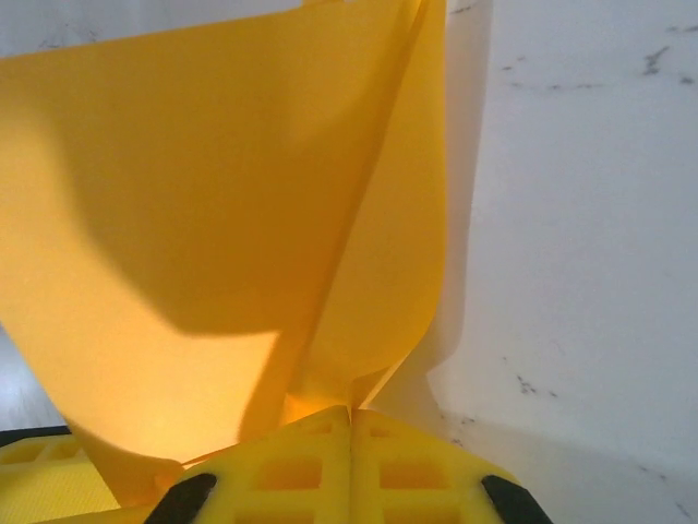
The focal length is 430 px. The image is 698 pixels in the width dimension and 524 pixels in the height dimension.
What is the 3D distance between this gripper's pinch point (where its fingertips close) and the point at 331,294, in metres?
0.030

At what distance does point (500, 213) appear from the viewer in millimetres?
73

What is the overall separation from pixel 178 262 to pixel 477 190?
0.065 m

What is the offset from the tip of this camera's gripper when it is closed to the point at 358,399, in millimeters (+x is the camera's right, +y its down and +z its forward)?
(2, -6, 2)

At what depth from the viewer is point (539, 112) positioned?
6.7cm

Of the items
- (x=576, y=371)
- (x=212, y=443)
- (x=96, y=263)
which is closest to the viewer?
(x=576, y=371)

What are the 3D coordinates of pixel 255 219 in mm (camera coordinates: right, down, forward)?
(-20, -10, 94)

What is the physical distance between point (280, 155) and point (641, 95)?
2.45 inches

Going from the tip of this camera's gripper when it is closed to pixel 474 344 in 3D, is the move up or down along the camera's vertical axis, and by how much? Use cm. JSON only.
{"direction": "up", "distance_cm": 2.2}

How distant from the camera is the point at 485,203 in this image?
2.91 inches

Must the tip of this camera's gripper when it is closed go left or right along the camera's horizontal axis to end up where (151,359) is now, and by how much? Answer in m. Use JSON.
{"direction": "left", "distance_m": 0.047}

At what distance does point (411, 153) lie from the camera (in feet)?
0.261

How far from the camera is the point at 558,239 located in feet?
0.220

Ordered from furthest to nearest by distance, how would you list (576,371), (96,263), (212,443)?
(212,443)
(96,263)
(576,371)

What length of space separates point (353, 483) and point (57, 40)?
0.222 m

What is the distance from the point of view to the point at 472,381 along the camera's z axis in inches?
3.13

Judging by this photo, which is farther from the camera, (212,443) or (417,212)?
(212,443)

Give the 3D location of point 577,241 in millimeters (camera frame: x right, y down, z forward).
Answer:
(35, -4, 65)

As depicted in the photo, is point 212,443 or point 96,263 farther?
point 212,443

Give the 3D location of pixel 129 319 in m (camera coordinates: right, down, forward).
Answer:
(-0.049, 0.012, 0.095)

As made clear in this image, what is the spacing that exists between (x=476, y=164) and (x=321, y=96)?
1.29 inches

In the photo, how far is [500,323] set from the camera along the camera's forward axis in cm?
7.5

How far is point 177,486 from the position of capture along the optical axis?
6.1 cm

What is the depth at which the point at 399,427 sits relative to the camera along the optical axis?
0.080 metres

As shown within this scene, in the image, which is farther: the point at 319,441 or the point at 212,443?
the point at 212,443

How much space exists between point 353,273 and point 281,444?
0.120 ft

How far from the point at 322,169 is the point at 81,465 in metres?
0.113
